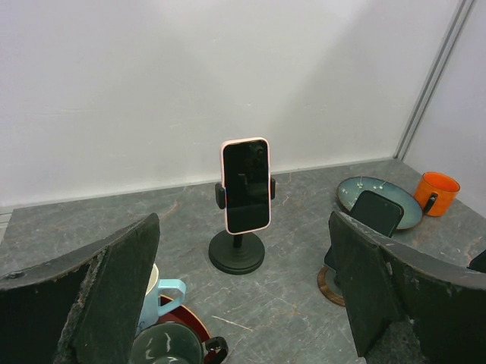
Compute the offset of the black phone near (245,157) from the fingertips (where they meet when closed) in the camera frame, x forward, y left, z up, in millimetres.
[290, 1, 57]

